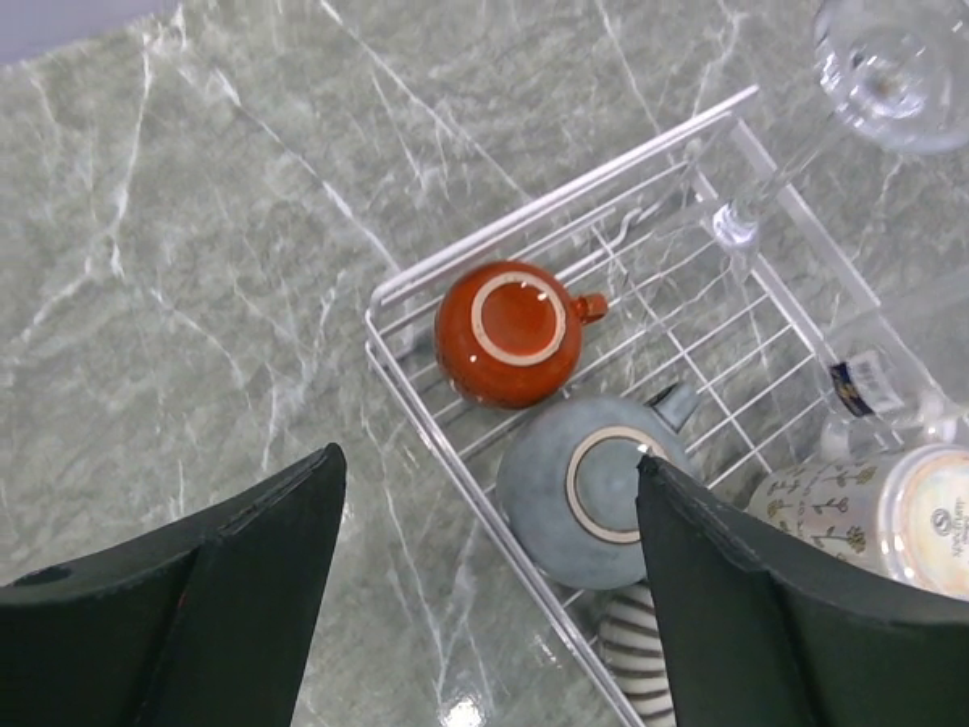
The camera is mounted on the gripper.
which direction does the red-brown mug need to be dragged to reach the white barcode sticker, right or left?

right

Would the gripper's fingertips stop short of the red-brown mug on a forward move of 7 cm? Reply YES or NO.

YES

